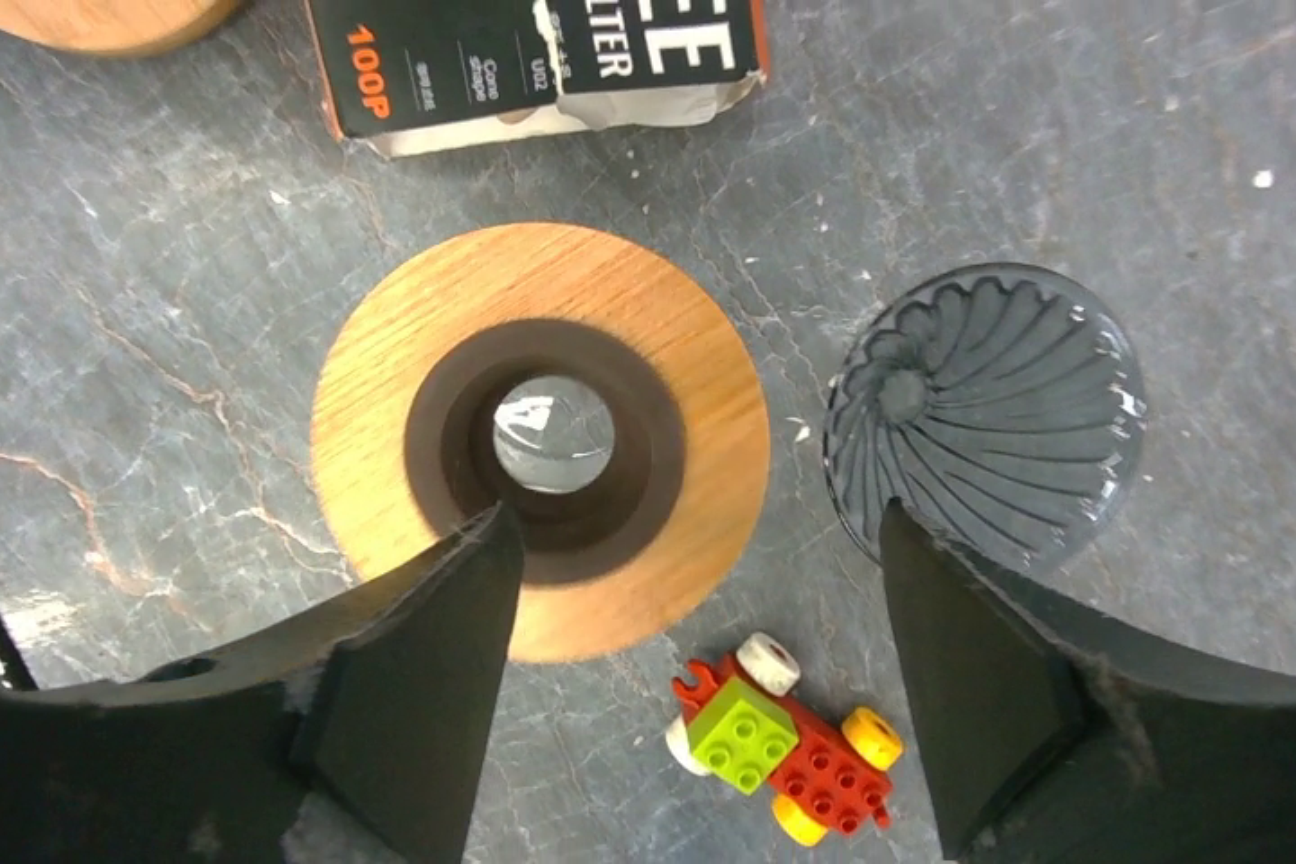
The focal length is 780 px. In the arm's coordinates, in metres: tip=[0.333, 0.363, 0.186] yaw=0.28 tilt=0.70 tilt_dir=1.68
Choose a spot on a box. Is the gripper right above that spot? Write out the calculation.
Box: pixel (456, 72)
Spot straight below the gripper: (684, 484)
Gap right in the image ≈ -0.058 m
Gap up in the image ≈ 0.105 m
Image right, in the arm's axes = (cos(yaw), sin(yaw)) = (cos(0.28), sin(0.28)) = (0.961, 0.276)
Image up, in the arm's axes = (-sin(yaw), cos(yaw)) = (-0.276, 0.961)
Move = gap right × image right + gap up × image up = -0.058 × (0.961, 0.276) + 0.105 × (-0.276, 0.961) = (-0.085, 0.085) m
New position = tip + move = (0.333, 0.363) + (-0.085, 0.085) = (0.248, 0.448) m
Length of the move = √((-0.085)² + 0.085²) = 0.120 m
Lined up (within 0.02 m)? 0.120 ≥ 0.02, so no
